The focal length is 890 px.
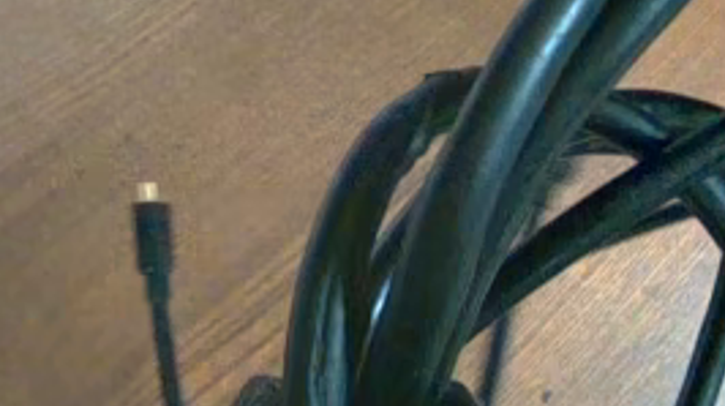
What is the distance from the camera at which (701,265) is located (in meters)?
0.417

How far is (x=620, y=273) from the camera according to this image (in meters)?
0.417

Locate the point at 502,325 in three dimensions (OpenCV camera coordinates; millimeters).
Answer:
(63, 54, 406)

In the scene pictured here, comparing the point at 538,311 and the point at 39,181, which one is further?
the point at 39,181

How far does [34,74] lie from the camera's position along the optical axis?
0.462 m

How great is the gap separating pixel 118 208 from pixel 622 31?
375 mm

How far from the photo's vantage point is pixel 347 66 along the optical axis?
1.524 ft

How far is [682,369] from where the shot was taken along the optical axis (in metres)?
0.397

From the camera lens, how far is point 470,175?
0.082 m

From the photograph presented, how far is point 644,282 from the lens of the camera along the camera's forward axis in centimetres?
41.5

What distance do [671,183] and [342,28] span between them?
1.259 feet

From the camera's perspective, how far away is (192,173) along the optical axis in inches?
17.25

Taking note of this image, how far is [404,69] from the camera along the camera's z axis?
0.464 meters

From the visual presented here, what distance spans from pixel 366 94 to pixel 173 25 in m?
0.114

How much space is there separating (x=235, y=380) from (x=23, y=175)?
0.150 m

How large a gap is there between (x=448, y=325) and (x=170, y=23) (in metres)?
0.423

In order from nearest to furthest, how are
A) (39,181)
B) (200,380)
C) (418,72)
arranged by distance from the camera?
(200,380) → (39,181) → (418,72)

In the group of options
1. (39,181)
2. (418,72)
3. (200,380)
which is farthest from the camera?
(418,72)

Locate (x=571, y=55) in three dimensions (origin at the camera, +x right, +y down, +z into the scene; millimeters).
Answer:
(20, -14, 82)

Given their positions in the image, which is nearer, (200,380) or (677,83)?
(200,380)

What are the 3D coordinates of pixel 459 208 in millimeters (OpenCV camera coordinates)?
(9, 0, 82)

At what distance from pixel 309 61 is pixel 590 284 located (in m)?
0.182
